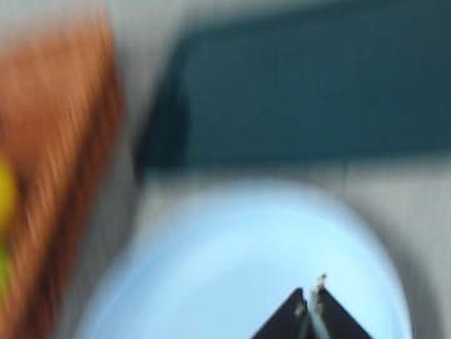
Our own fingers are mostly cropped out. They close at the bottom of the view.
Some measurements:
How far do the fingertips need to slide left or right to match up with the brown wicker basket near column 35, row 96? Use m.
left by 0.233
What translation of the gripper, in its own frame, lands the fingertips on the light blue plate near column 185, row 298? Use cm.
left by 7.7, down by 11.1, forward by 19.2
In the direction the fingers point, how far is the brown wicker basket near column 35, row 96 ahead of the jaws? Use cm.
37.3
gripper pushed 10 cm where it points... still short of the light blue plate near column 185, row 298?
yes
